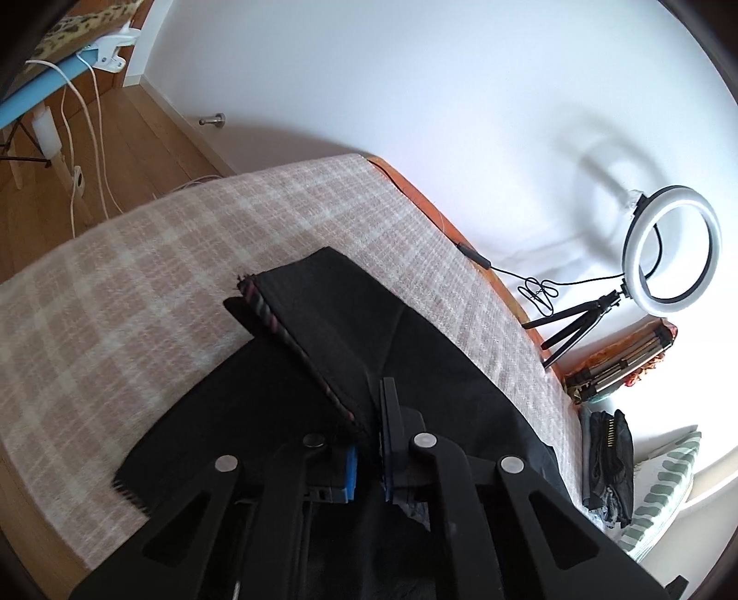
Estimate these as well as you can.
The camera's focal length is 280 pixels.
> In terms of distance from the camera, does the point at (293, 71) exceed the point at (264, 144)? Reply YES or NO.
NO
> Estimate how far from the lens the point at (449, 466) is.
About 64 mm
> Need to know how much deeper the point at (510, 346) is than the point at (237, 211).
About 177 mm
> Which is closest to the camera between the point at (538, 117) and the point at (205, 165)?
The point at (538, 117)
